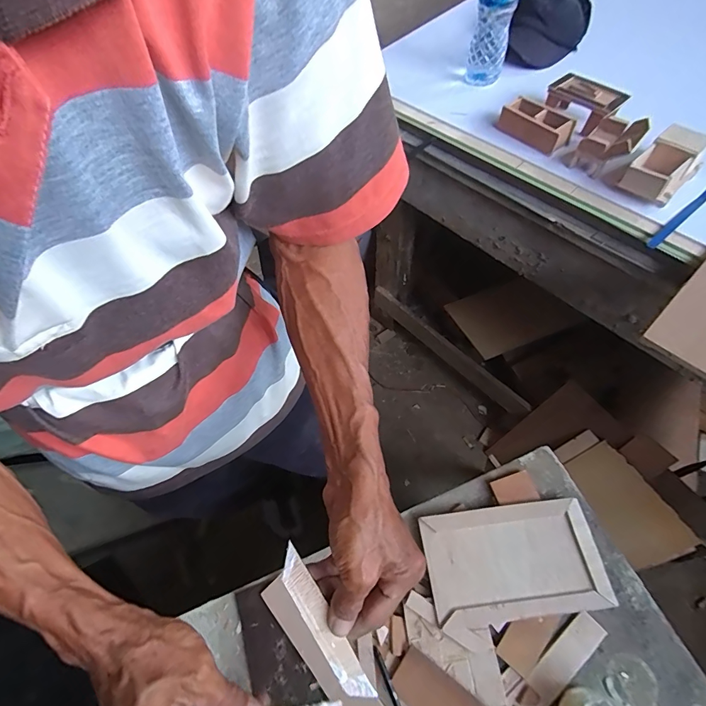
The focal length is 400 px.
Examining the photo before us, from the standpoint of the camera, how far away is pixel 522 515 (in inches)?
20.99

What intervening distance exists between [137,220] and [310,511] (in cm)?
100.9

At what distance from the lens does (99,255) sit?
0.623ft

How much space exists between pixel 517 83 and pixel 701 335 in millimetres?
640

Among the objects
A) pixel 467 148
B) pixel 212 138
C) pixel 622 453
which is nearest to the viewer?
pixel 212 138

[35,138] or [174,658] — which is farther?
[174,658]

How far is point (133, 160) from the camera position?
17.2 cm

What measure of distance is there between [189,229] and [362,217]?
0.137m

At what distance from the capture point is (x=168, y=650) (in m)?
0.252

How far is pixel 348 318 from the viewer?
0.330m

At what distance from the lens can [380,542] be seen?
0.903 ft

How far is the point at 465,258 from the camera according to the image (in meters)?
1.267

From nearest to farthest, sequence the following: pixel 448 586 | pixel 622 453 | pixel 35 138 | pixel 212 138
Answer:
pixel 35 138
pixel 212 138
pixel 448 586
pixel 622 453

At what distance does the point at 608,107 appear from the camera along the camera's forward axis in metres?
0.661

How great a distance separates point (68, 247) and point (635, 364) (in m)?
1.389

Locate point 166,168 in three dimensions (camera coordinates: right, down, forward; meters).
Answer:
(-0.082, -0.080, 0.176)

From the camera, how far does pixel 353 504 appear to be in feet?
0.924

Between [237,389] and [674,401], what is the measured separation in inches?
49.52

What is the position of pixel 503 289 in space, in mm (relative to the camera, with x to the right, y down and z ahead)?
(442, -187, 1204)

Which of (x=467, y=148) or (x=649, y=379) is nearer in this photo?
(x=467, y=148)

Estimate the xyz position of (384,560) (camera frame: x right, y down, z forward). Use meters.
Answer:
(0.021, 0.145, 0.273)

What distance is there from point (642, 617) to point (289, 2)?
685 millimetres

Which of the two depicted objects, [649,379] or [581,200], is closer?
[581,200]
